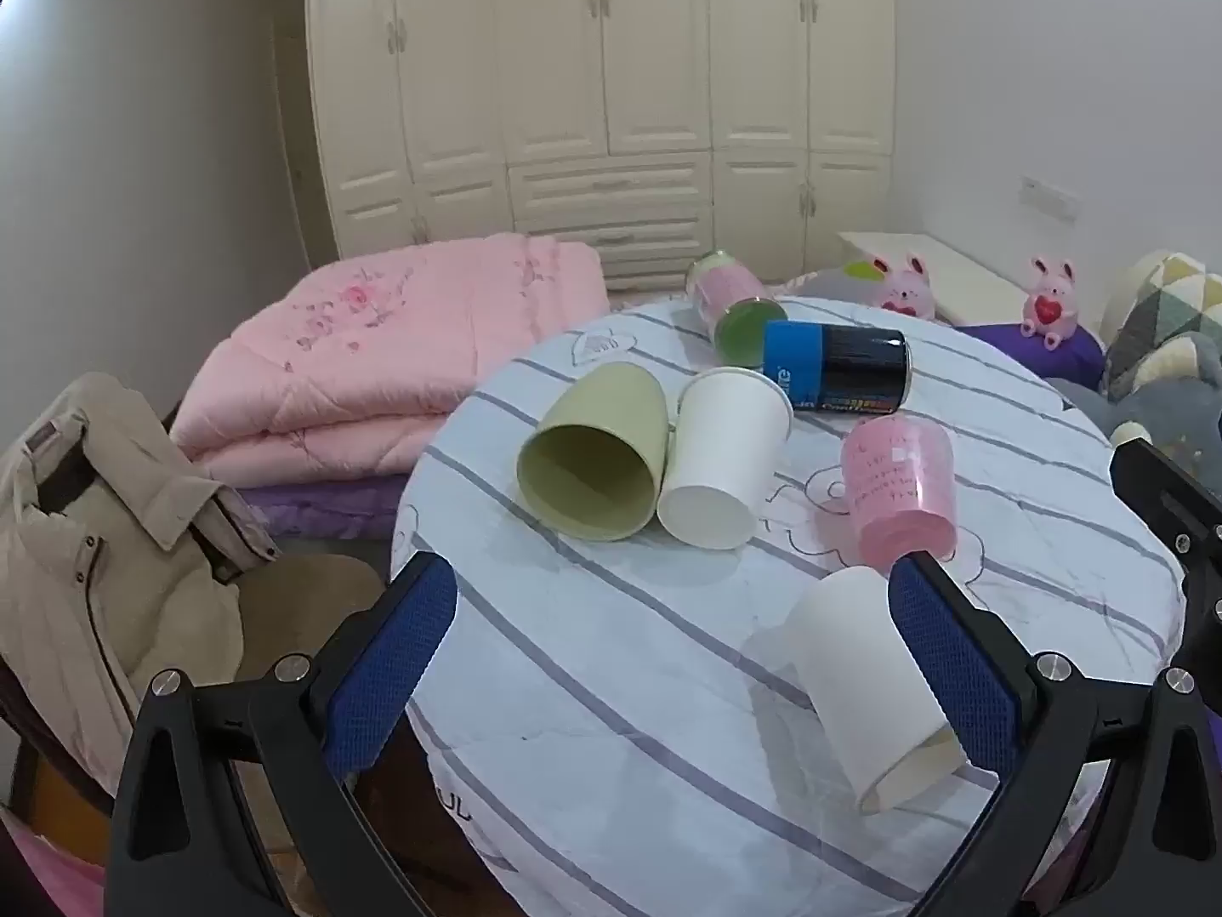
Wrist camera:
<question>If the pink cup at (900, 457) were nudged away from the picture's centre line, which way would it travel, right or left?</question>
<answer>right</answer>
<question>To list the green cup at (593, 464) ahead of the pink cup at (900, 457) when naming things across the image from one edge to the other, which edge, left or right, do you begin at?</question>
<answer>left</answer>
